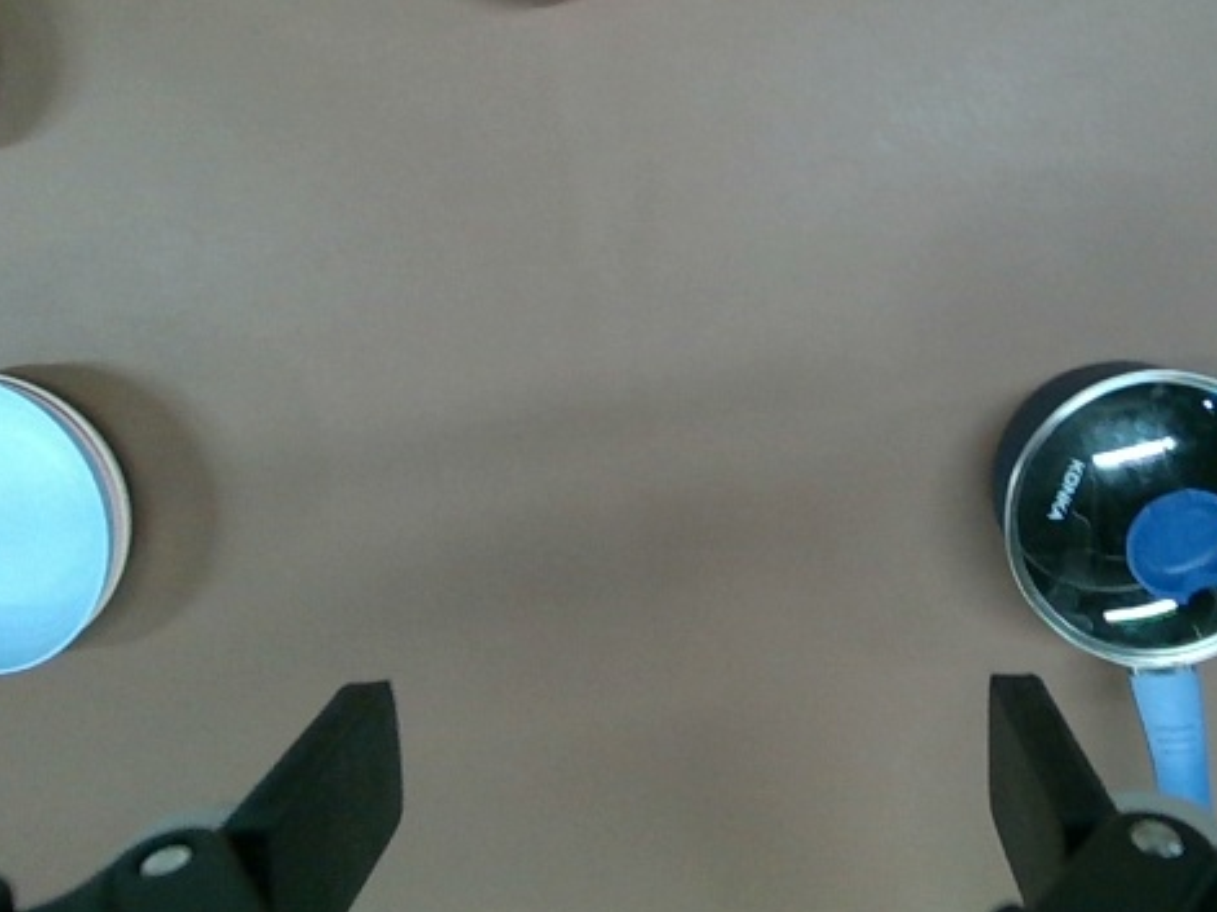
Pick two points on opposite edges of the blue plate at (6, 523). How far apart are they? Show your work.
Physical span ≈ 18.6 cm
Opposite edges: (29, 383), (29, 667)
Span in the image = 667 - 383 = 284 px
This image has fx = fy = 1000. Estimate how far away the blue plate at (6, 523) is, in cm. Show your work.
Depth = focal length · physical span / span in the image = 1000 · 18.6 / 284 = 65.5 cm
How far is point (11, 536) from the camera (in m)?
0.66
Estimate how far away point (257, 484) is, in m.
0.67
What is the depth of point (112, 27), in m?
0.65
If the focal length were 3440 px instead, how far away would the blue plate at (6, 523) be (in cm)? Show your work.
Depth = focal length · physical span / span in the image = 3440 · 18.6 / 284 = 225.3 cm
